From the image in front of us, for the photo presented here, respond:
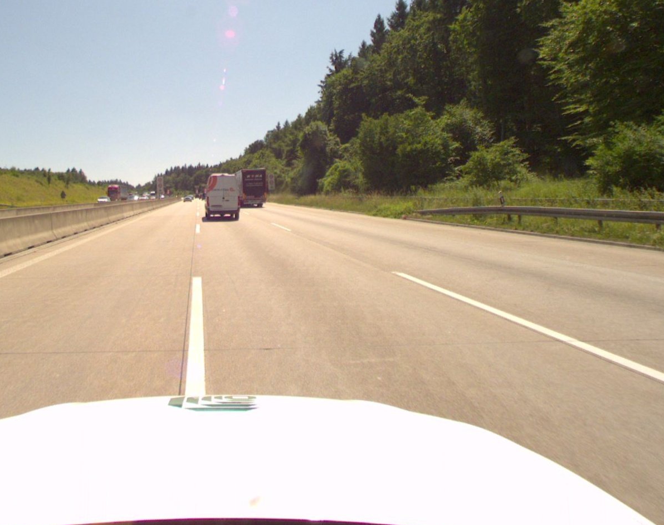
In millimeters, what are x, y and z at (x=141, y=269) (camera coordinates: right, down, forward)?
(-3904, 177, 10567)

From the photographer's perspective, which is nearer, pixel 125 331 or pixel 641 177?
pixel 125 331

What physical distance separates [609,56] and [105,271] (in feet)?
86.5

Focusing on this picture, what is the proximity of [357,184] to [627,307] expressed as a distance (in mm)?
49152

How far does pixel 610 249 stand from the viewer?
14.8 meters

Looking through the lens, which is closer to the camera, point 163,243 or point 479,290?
point 479,290

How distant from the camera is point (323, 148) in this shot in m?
74.1

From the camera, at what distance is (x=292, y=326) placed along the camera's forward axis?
6.22 metres

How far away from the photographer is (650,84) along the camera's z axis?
2986 centimetres

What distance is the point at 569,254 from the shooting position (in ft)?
44.5

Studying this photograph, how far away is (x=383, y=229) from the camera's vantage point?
848 inches

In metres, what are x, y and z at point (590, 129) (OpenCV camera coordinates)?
(13.18, -7.17, 32.01)

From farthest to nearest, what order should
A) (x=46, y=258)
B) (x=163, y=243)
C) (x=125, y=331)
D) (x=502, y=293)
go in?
(x=163, y=243)
(x=46, y=258)
(x=502, y=293)
(x=125, y=331)

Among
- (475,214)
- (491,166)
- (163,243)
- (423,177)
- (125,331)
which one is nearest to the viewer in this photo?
(125,331)

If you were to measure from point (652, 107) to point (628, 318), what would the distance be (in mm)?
22384

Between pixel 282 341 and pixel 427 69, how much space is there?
7926 cm

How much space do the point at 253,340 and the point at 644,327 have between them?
13.7 feet

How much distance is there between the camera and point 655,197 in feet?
63.4

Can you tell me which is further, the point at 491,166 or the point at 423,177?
the point at 423,177

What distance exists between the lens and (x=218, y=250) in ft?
46.8

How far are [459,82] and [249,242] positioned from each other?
242 ft

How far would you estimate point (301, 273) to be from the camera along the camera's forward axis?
10291 mm

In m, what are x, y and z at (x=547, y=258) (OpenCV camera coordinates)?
(4.31, -0.17, 12.82)
